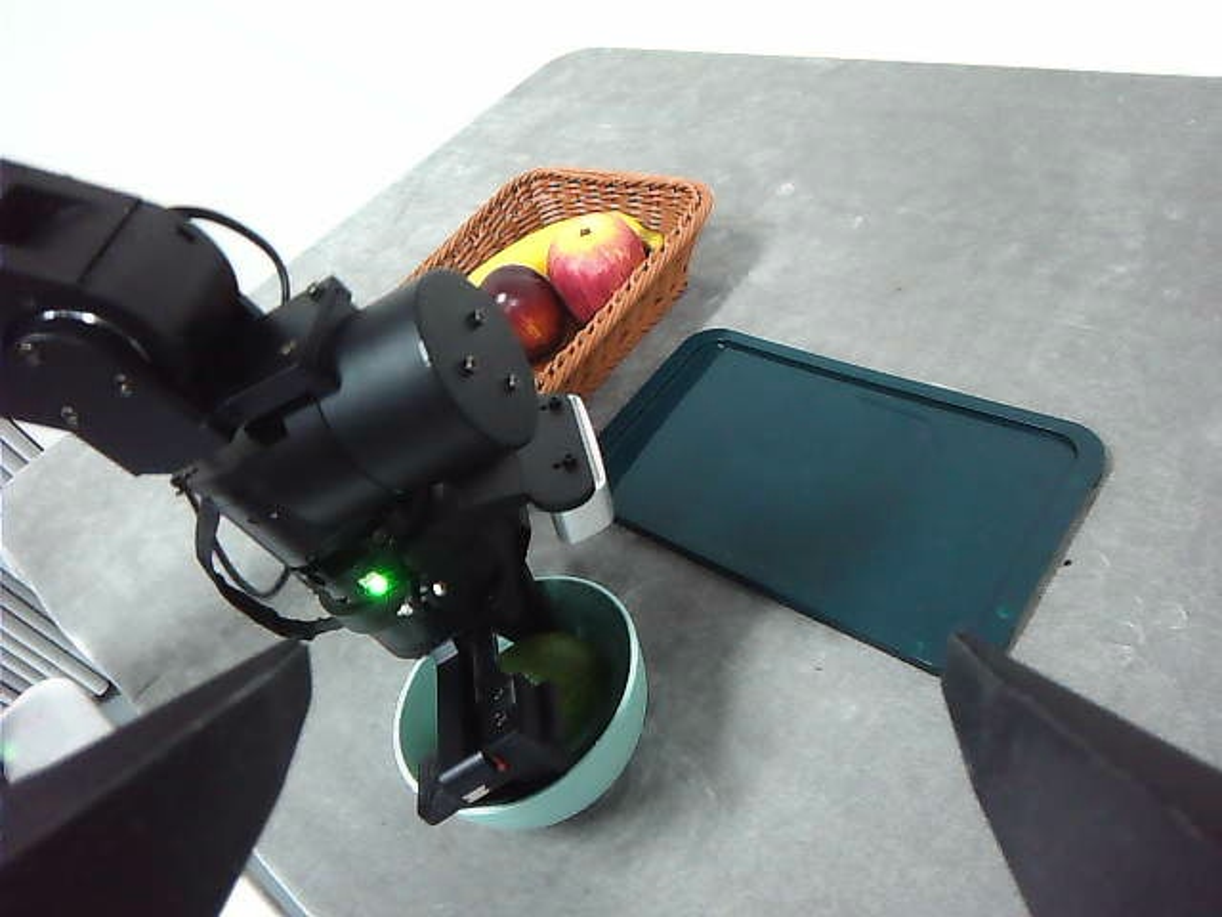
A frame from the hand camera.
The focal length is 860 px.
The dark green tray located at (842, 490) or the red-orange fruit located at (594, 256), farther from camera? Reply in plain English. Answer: The red-orange fruit.
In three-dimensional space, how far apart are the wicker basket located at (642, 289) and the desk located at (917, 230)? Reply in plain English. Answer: Estimated: 21.6cm.
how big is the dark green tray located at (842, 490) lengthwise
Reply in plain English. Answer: It's about 27.0cm long.
